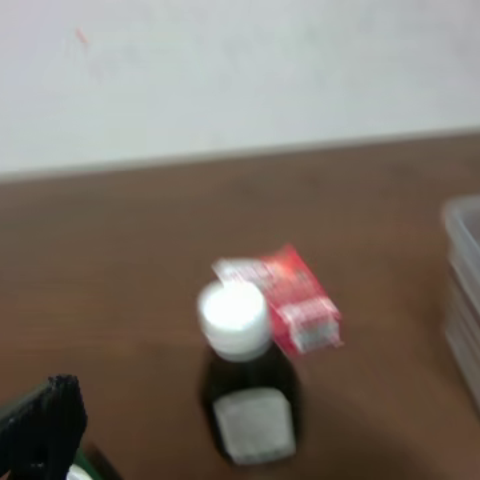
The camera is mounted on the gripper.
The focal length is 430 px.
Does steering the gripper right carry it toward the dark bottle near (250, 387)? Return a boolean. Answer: false
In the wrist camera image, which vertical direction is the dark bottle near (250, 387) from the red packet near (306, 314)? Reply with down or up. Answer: down
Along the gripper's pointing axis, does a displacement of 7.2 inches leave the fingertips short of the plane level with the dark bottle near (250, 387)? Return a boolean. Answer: false
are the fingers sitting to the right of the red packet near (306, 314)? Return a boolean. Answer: false
